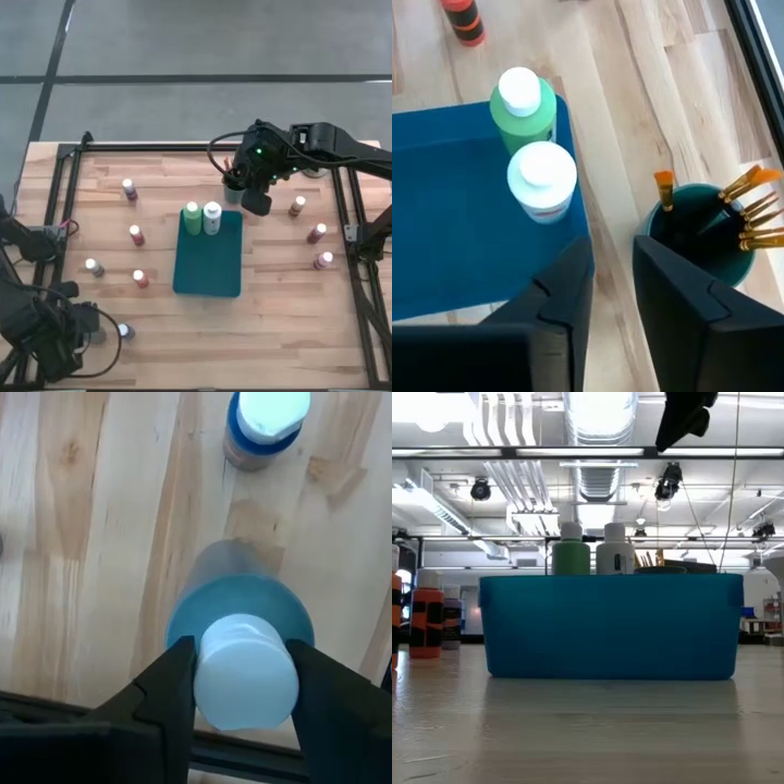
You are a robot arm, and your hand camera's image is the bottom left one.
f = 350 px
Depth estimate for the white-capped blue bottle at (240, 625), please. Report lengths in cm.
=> 9.7 cm.
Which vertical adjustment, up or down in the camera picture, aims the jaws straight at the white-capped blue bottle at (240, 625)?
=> Up.
